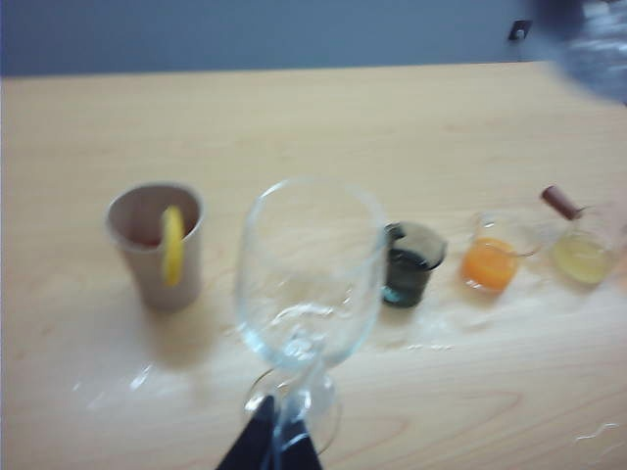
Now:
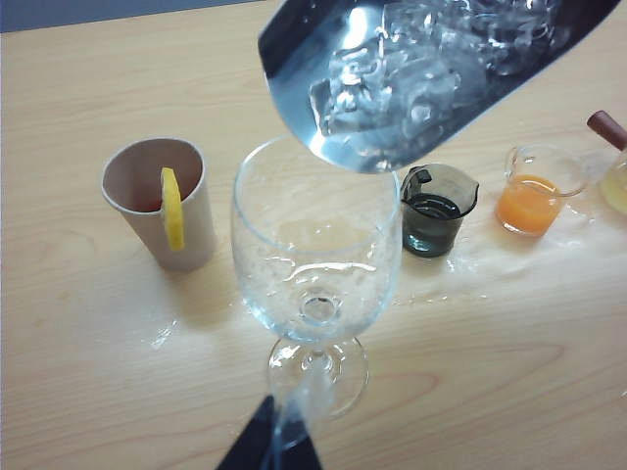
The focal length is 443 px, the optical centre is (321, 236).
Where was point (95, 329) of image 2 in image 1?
[76, 364]
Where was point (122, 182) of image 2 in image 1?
[124, 221]
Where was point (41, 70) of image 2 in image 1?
[41, 117]
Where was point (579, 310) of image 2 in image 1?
[535, 362]
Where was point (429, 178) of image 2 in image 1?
[403, 235]
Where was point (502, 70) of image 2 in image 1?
moved
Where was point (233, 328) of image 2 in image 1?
[211, 369]
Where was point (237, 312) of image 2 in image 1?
[216, 354]
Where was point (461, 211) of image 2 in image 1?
[431, 265]
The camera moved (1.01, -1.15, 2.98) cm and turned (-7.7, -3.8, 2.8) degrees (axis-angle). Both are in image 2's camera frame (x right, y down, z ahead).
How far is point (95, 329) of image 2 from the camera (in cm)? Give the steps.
In image 1: (76, 364)
Lens distortion: small
Without the rotation = (76, 364) rotated by (7.7, 3.8, -2.8) degrees = (124, 309)
Parallax in x = 124 - 95 = 29 px
Pixels from centre = 124 - 321 = -197 px
Depth = (focal length * move right - pixels from centre * move ahead) / parallax = (443 * 1.01 - (-197) * 2.98) / 29 = (447.43 - (-587.06)) / 29 = 1034.49 / 29 = 35.7 cm
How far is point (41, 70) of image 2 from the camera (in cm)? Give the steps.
In image 1: (41, 117)
Lens distortion: small
Without the rotation = (41, 117) rotated by (7.7, 3.8, -2.8) degrees = (63, 70)
Parallax in x = 63 - 41 = 22 px
Pixels from centre = 63 - 321 = -258 px
Depth = (focal length * move right - pixels from centre * move ahead) / parallax = (443 * 1.01 - (-258) * 2.98) / 22 = (447.43 - (-768.84)) / 22 = 1216.27 / 22 = 55.3 cm
